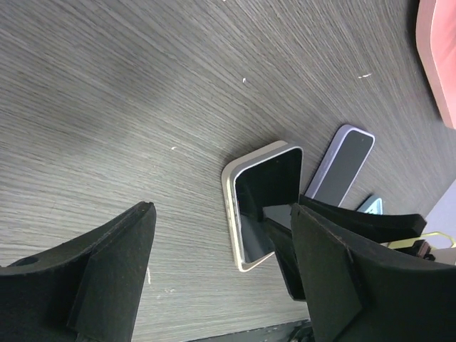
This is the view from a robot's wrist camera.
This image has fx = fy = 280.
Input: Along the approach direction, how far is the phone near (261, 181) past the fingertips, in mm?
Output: 68 mm from the fingertips.
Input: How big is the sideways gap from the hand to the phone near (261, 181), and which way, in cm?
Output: About 3.3 cm to the right.
